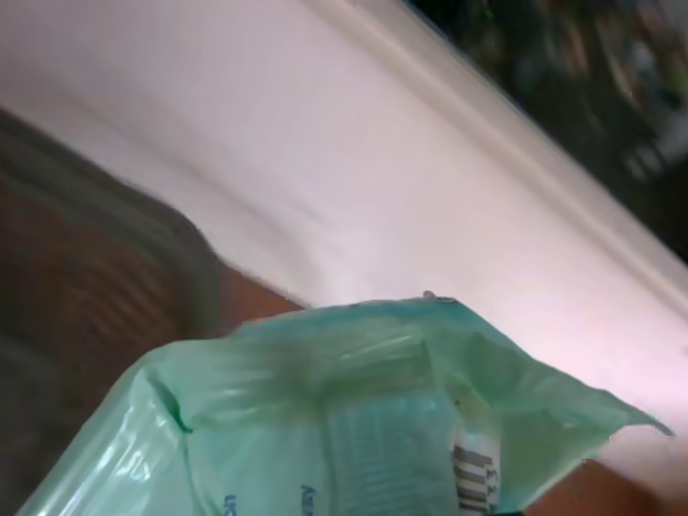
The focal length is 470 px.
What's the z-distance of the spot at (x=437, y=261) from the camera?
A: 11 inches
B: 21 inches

B

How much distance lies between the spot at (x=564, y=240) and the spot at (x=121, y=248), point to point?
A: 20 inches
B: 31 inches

A

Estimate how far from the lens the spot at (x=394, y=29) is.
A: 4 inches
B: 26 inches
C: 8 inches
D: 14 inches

D

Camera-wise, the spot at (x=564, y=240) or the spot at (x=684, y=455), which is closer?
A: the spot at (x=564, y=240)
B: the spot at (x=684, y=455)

A

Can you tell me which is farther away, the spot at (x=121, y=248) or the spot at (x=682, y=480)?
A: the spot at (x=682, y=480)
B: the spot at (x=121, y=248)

A

